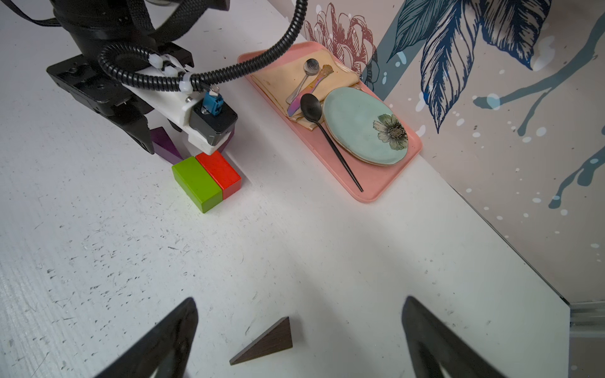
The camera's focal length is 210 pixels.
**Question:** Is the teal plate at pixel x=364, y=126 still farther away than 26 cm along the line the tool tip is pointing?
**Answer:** Yep

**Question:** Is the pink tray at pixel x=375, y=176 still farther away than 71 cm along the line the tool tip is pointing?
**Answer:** Nope

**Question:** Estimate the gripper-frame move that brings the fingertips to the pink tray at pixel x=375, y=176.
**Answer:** Right by 13.6 cm / down by 7.5 cm / forward by 30.6 cm

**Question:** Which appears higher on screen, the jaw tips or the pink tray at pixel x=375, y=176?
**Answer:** The pink tray at pixel x=375, y=176

